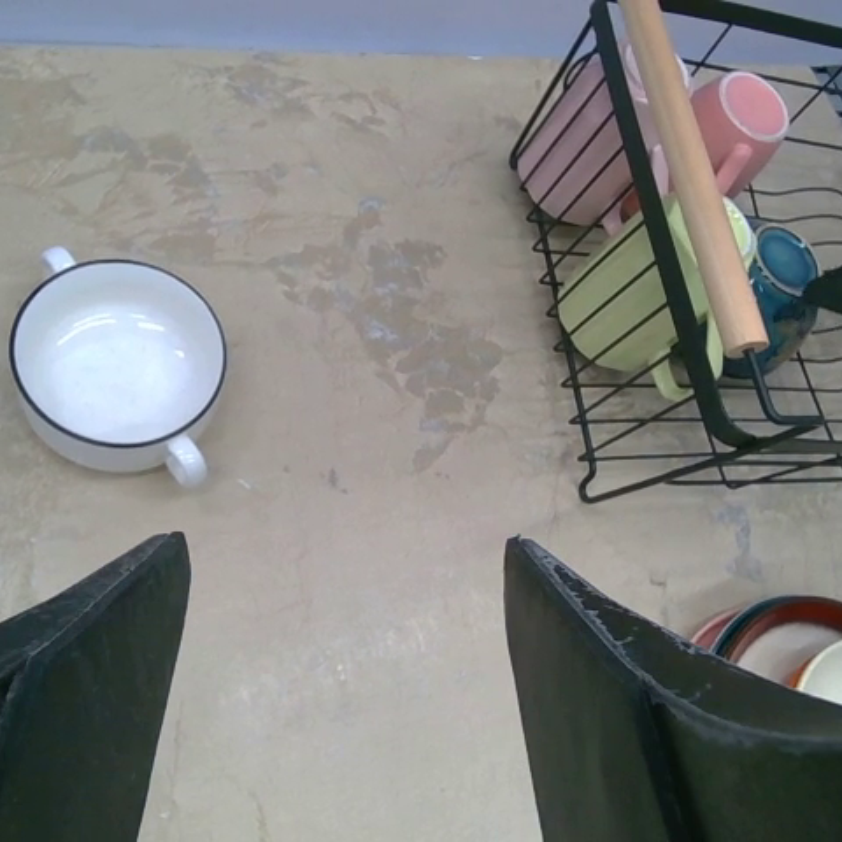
Find: distance between gripper tips and the pale pink mug at pixel (570,162).
A) 41.3 cm B) 26.4 cm
-> A
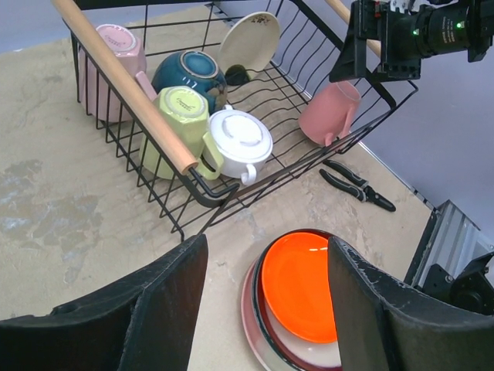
Find: distance between gripper tips and the red-orange plate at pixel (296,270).
A) 33.0 cm B) 69.9 cm
-> A
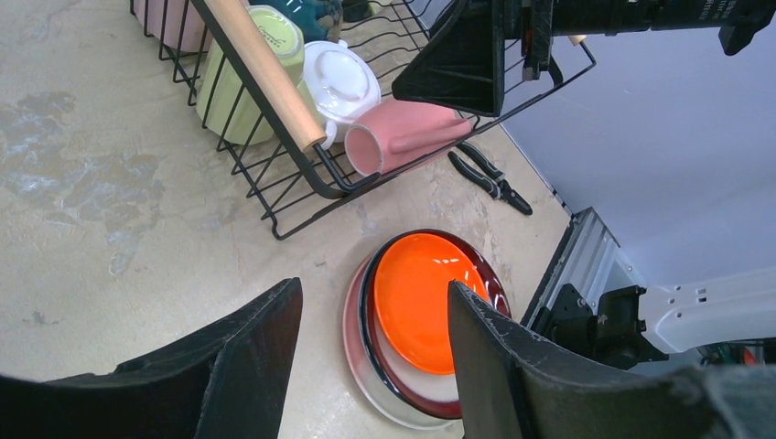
Find: distance between gripper tips and the red-orange plate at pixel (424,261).
A) 18.0 cm B) 30.1 cm C) 50.6 cm
-> B
